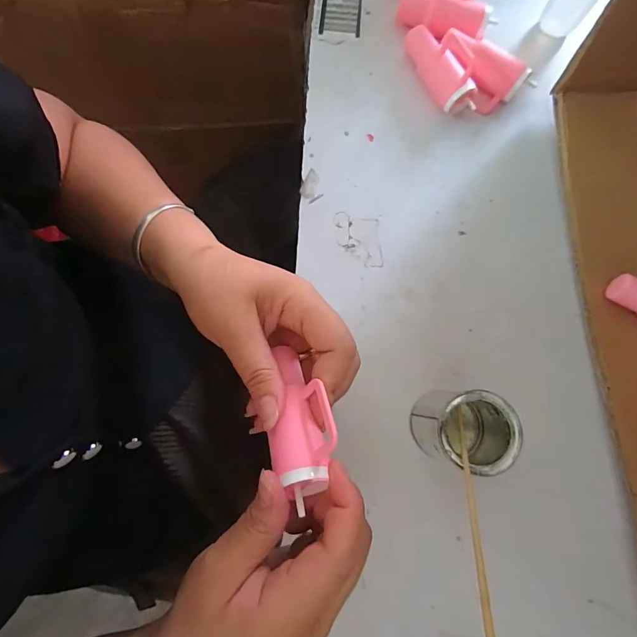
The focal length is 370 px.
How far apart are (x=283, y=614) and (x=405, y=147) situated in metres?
0.35

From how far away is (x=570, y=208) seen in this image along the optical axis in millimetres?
340

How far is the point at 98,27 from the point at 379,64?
1.019 feet

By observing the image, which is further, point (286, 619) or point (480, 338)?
point (480, 338)

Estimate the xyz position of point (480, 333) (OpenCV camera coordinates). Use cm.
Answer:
(13.3, 1.2, 32.1)

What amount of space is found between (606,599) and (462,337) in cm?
20.9

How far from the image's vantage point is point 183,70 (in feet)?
1.49

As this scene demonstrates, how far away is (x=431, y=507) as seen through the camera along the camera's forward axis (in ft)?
0.95

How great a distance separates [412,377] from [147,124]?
0.51 meters

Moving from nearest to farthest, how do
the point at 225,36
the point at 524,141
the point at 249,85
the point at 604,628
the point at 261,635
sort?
the point at 261,635, the point at 604,628, the point at 524,141, the point at 225,36, the point at 249,85

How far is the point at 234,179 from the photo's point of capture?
2.009 ft

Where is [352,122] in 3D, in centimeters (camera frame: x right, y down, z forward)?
(2.9, -18.1, 34.8)

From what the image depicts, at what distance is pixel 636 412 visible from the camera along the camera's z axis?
1.010 feet

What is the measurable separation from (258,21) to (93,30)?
7.21 inches

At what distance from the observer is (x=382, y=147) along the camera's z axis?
1.145 ft

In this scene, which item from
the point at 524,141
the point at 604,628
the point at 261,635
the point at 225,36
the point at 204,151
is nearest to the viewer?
the point at 261,635

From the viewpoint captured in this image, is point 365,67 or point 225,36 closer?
point 365,67

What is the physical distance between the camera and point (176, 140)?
21.60 inches

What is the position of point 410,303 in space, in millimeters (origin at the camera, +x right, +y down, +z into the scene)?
(76, -13, 322)

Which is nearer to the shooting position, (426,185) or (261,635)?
(261,635)

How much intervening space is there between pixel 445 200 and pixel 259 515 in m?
0.29

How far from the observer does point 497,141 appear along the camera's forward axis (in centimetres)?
35.2

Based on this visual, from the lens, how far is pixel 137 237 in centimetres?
24.8
